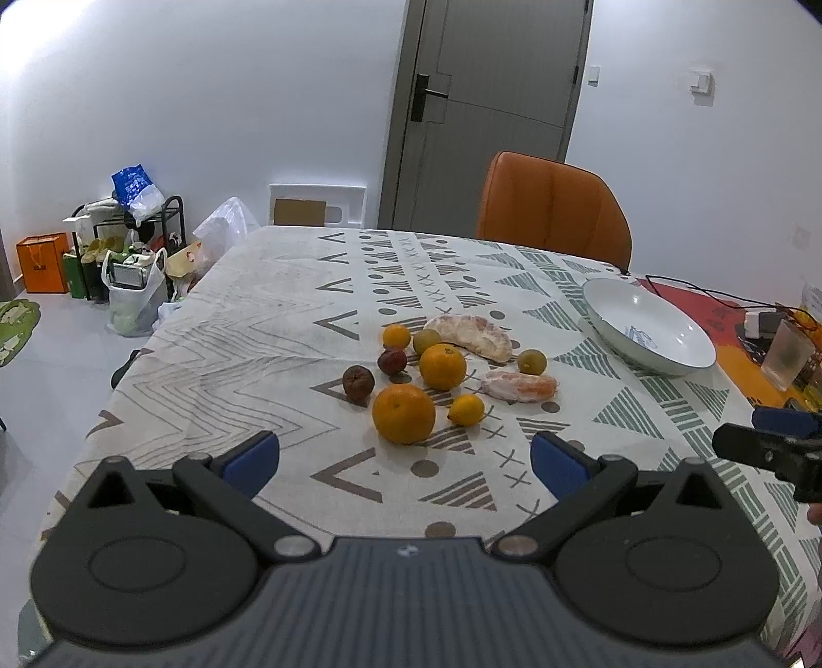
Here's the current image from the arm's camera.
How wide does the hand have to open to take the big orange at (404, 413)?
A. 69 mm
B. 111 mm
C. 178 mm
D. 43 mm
D

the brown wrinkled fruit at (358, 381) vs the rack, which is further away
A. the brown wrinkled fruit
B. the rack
B

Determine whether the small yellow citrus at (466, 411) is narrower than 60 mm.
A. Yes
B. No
A

